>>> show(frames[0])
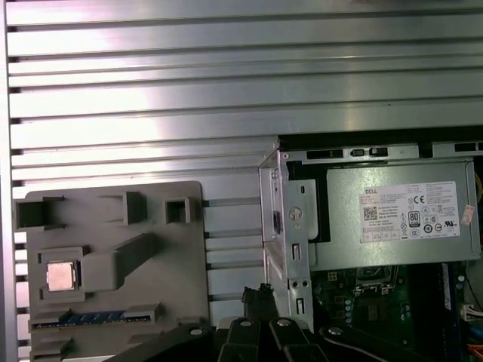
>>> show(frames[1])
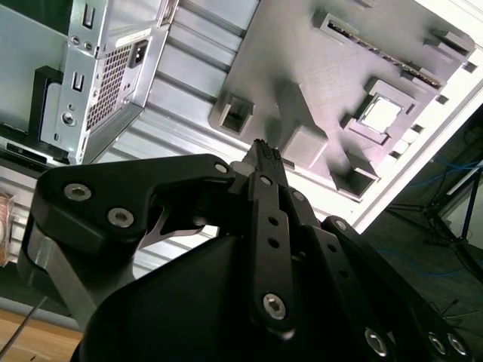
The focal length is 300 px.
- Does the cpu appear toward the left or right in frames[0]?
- left
